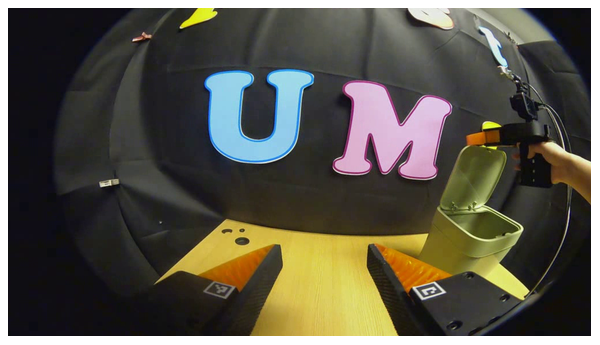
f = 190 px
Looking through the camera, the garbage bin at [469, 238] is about twenty centimetres away.
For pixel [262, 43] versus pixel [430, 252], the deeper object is pixel [262, 43].
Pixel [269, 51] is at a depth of forty-three centimetres.
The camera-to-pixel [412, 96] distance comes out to forty-three centimetres.
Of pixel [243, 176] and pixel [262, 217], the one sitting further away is pixel [262, 217].
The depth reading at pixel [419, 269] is nine centimetres.
